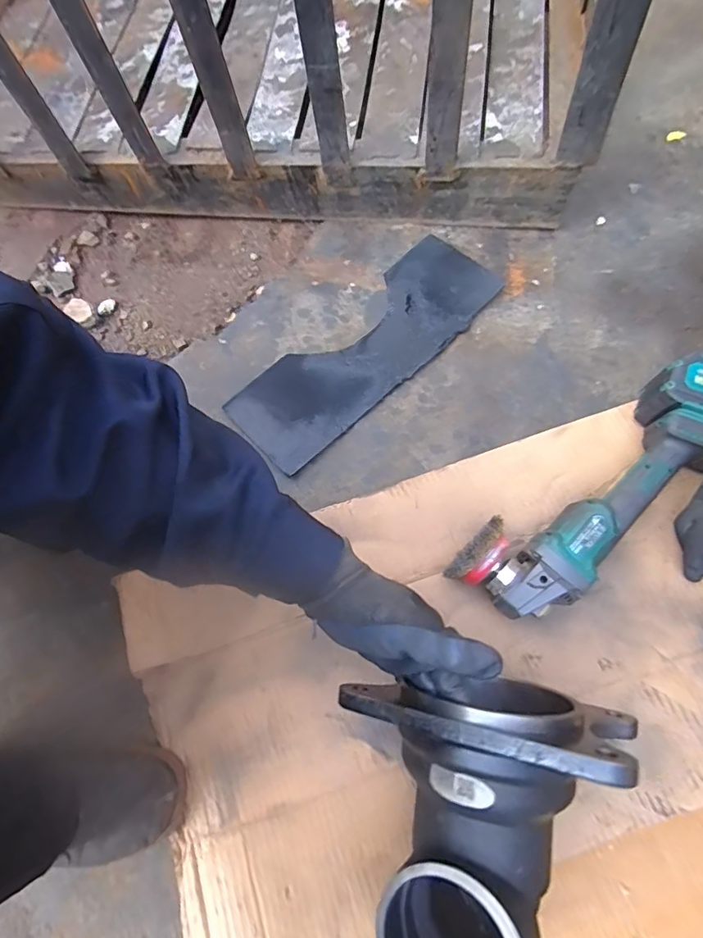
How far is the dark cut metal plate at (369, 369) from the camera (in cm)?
67.2
